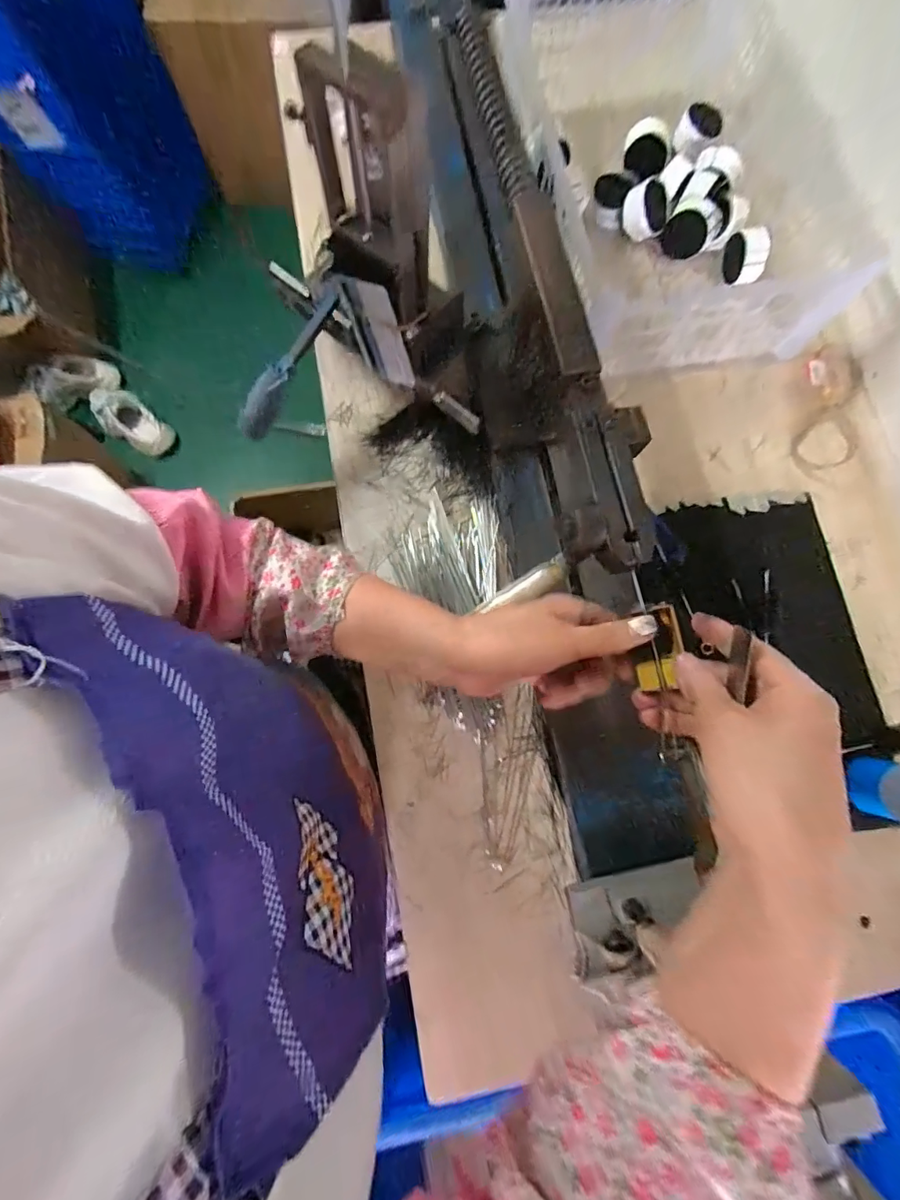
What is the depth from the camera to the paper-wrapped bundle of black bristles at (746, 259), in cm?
49.6
